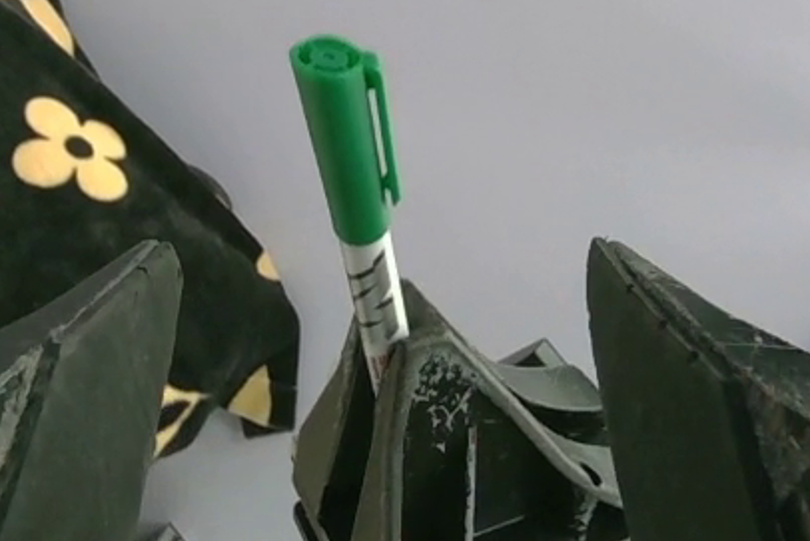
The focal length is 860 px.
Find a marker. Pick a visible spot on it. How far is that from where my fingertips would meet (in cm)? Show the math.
Where the fingertips would meet: pixel (379, 258), depth: about 14.9 cm
Marker: pixel (338, 74), depth: about 14.3 cm
Forward = object depth - fingertip depth = 14.3 - 14.9 = -0.6 cm
Right of the fingertips: about -0.7 cm
Down from the fingertips: about -3.1 cm
Distance = sqrt(forward^2 + right^2 + down^2) = sqrt((-0.6)^2 + (-0.7)^2 + (-3.1)^2) = 3.2 cm
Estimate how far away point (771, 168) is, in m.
0.869
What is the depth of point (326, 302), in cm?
90.5
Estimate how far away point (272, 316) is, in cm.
83.2
